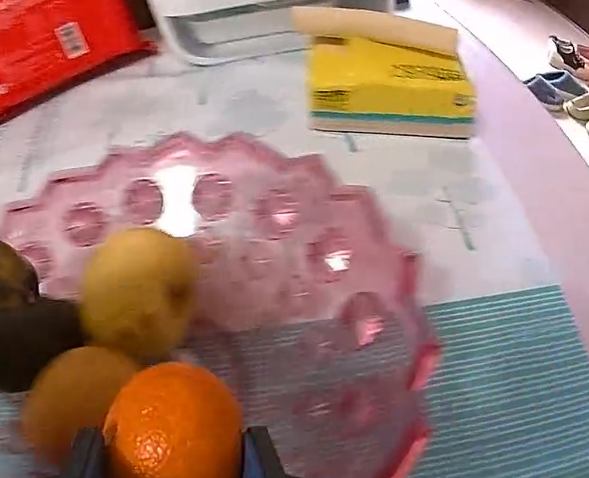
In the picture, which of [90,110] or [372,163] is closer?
[372,163]

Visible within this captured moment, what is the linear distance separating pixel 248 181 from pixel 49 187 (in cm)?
12.9

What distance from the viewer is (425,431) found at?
0.155 metres

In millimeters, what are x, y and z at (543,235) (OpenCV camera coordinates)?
(179, -9, 302)

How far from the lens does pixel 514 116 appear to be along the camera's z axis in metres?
0.393

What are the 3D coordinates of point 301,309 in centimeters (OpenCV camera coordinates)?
(0.4, 3.8, 25.2)

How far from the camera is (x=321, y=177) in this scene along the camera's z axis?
9.95 inches

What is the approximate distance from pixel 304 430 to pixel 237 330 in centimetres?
8.1

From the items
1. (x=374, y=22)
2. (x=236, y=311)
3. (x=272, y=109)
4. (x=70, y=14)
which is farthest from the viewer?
(x=70, y=14)

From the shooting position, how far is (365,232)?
0.233 metres

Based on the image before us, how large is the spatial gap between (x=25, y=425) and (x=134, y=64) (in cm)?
46.5

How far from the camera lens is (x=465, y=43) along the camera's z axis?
48.7cm

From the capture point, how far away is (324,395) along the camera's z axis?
0.211m

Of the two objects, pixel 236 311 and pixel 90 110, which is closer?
pixel 236 311

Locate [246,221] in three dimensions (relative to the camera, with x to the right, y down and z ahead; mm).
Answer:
(-28, -10, 278)

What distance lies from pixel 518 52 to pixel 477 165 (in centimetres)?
204.5

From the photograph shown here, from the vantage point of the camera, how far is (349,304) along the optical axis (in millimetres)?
230

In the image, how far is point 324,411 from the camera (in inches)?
8.07

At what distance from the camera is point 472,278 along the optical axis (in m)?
0.283

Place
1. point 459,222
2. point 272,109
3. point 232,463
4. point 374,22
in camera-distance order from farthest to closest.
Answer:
point 272,109, point 374,22, point 459,222, point 232,463

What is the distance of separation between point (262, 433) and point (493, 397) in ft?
0.573
